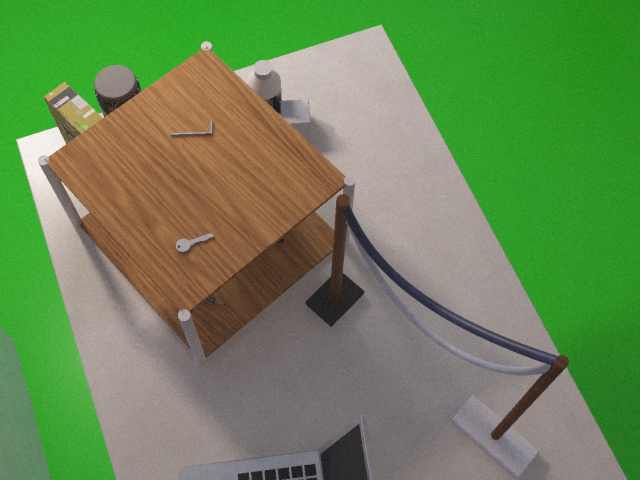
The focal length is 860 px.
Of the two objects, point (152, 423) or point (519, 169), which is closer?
point (152, 423)

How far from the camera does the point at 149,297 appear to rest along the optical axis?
4.376 feet

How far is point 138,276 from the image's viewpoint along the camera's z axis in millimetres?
1349

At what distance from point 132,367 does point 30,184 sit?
370mm

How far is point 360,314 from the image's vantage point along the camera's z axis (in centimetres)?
133.5

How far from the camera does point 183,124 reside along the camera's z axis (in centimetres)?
123.9

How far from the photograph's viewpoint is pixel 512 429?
1247mm

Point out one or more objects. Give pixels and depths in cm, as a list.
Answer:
- cube [297,115]: 143.3 cm

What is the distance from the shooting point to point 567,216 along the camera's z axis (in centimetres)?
234.7

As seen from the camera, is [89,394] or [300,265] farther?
[89,394]

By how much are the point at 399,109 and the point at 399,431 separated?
56.3 cm

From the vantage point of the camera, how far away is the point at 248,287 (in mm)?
1343

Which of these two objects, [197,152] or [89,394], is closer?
[197,152]

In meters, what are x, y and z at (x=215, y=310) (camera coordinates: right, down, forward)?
(-0.161, 0.109, 1.326)

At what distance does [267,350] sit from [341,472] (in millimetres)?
245

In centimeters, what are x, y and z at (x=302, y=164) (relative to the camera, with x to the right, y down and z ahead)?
(-2.5, -10.7, 121.4)

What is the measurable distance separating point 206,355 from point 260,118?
1.195ft

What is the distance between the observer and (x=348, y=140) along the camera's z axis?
57.89 inches
